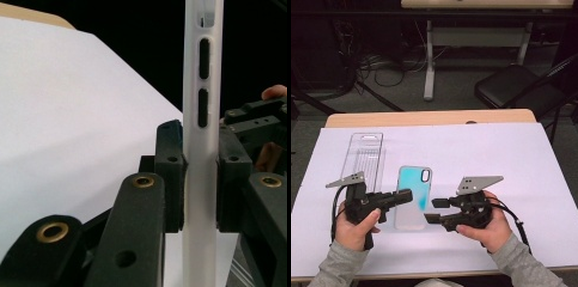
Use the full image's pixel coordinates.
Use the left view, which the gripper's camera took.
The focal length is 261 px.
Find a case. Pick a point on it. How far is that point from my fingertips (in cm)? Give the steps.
Where the fingertips would meet: at (197, 161), depth: about 11.4 cm
Case: at (201, 137), depth: about 8.5 cm
Forward = object depth - fingertip depth = 8.5 - 11.4 = -2.9 cm
Right of the fingertips: about -0.1 cm
Down from the fingertips: about -0.9 cm
Straight-line distance = sqrt(forward^2 + right^2 + down^2) = sqrt((-2.9)^2 + (-0.1)^2 + (-0.9)^2) = 3.0 cm
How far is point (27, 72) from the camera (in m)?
0.351
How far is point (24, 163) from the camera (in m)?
0.248
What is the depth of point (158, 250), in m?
0.052
